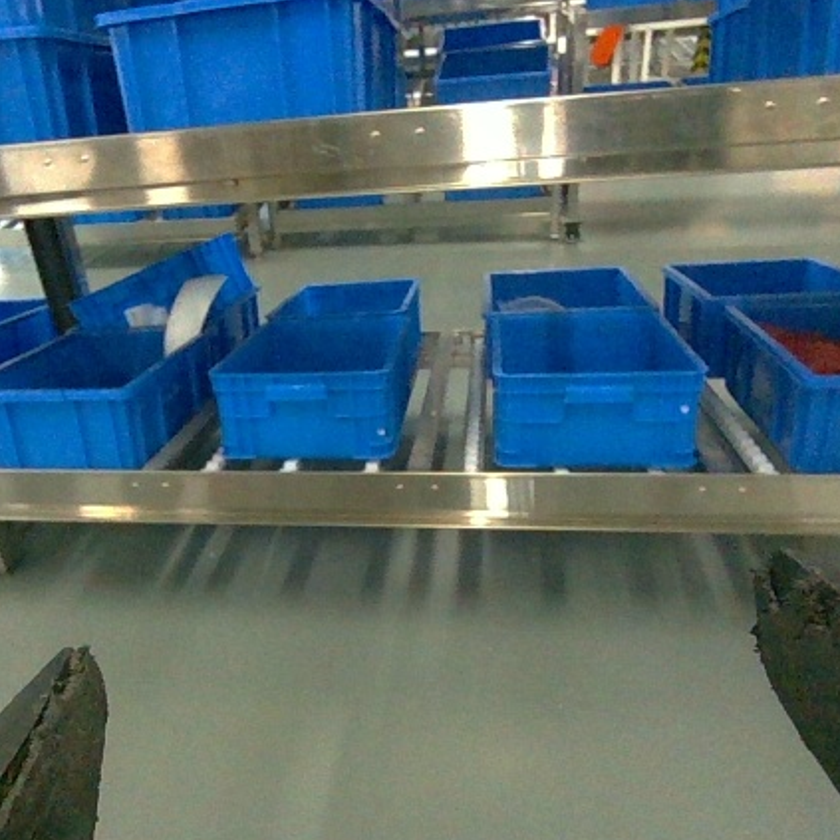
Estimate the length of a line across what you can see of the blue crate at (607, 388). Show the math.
Real size ≈ 31.8 cm
Opposite edges: (495, 388), (701, 388)
Size in pixels = 701 - 495 = 206 px
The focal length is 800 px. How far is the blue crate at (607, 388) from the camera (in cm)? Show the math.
Distance = focal length * real size / size in pixels = 800 * 31.8 / 206 = 123.5 cm
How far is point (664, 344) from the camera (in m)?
1.505
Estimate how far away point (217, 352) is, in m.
1.871
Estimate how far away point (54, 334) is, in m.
2.209
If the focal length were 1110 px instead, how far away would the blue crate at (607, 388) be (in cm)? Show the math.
Distance = focal length * real size / size in pixels = 1110 * 31.8 / 206 = 171.3 cm
